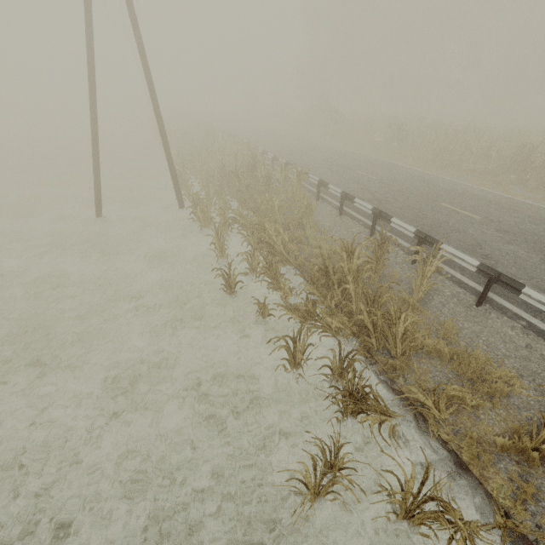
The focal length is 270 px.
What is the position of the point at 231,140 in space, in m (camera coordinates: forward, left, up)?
(19.61, 2.97, 9.53)

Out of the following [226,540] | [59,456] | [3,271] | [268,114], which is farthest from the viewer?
[268,114]

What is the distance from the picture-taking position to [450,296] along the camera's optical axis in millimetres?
6973

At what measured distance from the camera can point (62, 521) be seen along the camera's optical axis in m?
4.19

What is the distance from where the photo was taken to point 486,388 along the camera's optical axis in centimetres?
471

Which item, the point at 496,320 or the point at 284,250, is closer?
the point at 496,320

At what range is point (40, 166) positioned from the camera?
24484mm

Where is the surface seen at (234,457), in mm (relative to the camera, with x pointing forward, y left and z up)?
(4832, 672, -3284)

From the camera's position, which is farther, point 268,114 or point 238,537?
point 268,114

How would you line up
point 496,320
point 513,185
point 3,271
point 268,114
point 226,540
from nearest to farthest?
point 226,540 < point 496,320 < point 3,271 < point 513,185 < point 268,114

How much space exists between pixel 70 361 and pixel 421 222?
1169 cm

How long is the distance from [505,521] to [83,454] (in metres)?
6.56

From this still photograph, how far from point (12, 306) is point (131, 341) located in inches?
181

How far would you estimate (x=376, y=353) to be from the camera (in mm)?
5785

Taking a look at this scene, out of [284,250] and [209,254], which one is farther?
[209,254]

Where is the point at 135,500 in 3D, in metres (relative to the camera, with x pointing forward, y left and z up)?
(4.38, 2.20, -3.66)

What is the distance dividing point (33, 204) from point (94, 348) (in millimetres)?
14178

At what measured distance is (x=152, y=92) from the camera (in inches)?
419

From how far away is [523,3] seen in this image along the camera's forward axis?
3422 cm

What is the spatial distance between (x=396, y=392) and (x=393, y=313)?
61.1 inches

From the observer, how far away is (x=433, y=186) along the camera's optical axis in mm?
13352
